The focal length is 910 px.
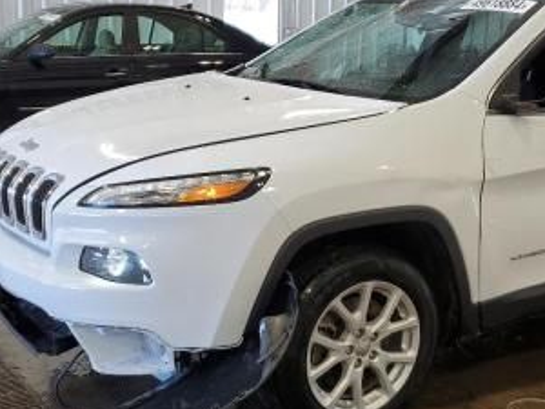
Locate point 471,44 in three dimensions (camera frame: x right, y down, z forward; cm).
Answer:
(78, -63, 358)

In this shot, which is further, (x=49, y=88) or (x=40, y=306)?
(x=49, y=88)

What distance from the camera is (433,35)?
3741 millimetres

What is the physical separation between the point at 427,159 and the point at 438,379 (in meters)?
1.18

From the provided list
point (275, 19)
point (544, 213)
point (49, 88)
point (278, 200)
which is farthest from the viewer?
point (275, 19)

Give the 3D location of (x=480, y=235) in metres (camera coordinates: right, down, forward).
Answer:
(0.77, 0.11, 3.32)

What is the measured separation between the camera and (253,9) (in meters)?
13.6

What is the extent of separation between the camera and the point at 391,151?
3125 mm

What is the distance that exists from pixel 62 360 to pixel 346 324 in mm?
1504

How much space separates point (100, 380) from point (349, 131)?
61.9 inches

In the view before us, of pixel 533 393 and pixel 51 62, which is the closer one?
pixel 533 393

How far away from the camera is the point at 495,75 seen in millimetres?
3367

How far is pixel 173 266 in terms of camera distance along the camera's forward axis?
283 cm

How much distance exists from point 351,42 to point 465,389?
1603 millimetres

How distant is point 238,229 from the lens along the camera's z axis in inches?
113

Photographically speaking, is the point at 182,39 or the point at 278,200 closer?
the point at 278,200

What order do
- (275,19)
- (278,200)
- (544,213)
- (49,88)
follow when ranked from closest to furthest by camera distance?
(278,200) < (544,213) < (49,88) < (275,19)

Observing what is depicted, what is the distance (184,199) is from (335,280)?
0.60 meters

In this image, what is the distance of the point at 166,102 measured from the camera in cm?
358

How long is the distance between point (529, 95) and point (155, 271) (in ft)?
5.44

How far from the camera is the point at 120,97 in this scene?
381 cm

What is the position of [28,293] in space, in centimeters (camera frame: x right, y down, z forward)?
(-81, 30, 310)

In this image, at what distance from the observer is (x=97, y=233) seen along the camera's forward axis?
113 inches
